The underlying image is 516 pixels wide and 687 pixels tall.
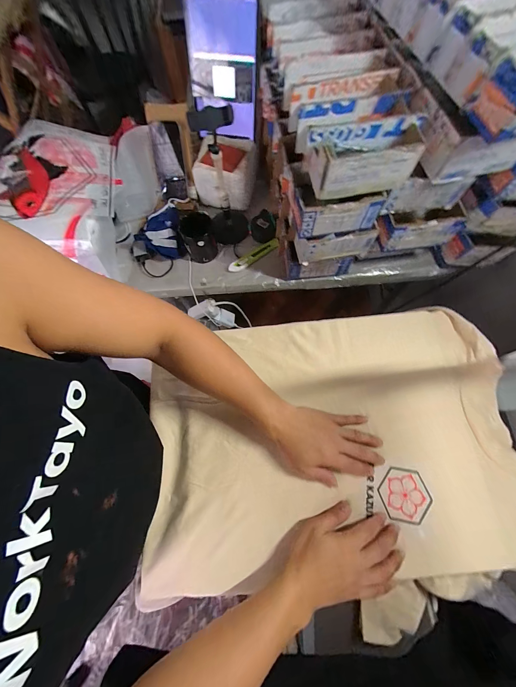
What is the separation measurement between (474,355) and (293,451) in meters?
0.37

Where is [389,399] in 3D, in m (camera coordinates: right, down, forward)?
(0.224, 0.096, 0.446)

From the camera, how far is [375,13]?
521 millimetres

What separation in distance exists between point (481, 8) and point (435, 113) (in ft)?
0.35

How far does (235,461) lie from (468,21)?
2.324ft

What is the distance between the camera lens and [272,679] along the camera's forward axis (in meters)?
0.39

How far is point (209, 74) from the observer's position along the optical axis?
65.5 cm

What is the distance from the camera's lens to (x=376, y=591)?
34.3cm

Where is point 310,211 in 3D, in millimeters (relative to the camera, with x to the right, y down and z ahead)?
(92, -234, 462)

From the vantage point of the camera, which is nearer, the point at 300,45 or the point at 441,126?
the point at 441,126

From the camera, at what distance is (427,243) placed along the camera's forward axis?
0.59 meters

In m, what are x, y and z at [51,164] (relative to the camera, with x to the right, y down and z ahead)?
(-0.544, -0.470, 0.684)

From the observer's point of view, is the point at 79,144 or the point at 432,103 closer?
the point at 432,103

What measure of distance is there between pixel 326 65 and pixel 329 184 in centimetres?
23.4

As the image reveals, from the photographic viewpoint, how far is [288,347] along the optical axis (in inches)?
18.85

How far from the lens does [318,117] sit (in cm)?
42.9

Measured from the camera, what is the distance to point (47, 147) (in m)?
0.70

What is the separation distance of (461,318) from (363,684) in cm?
59.0

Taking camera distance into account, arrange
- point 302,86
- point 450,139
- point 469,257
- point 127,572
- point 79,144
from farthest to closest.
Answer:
point 79,144 > point 469,257 > point 302,86 > point 450,139 > point 127,572

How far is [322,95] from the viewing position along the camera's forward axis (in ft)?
1.49

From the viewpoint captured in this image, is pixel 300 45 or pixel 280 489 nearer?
pixel 280 489

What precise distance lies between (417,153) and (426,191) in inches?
5.26

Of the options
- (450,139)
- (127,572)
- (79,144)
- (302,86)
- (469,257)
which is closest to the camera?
(127,572)
